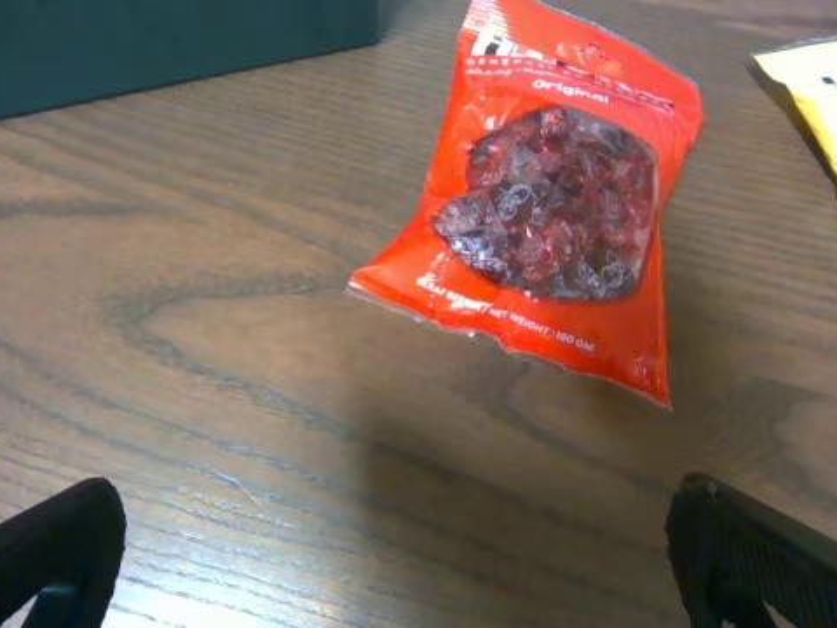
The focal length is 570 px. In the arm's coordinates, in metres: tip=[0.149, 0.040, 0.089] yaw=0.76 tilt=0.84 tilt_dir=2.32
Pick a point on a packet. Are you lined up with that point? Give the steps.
Packet: at (522, 262)
Spot straight below the gripper: (389, 538)
Offset right in the picture ≈ 0.045 m
Offset up in the picture ≈ 0.087 m
Picture right, in the arm's axes = (cos(yaw), sin(yaw)) = (cos(0.76), sin(0.76)) = (0.725, 0.689)
Picture up, in the arm's axes = (-sin(yaw), cos(yaw)) = (-0.689, 0.725)
Move = offset right × picture right + offset up × picture up = 0.045 × (0.725, 0.689) + 0.087 × (-0.689, 0.725) = (-0.027, 0.094) m
Target = tip + move = (0.149, 0.040) + (-0.027, 0.094) = (0.122, 0.134) m
Distance to move = √((-0.027)² + 0.094²) = 0.098 m
Lined up (within 0.02 m)? 0.098 ≥ 0.02, so no
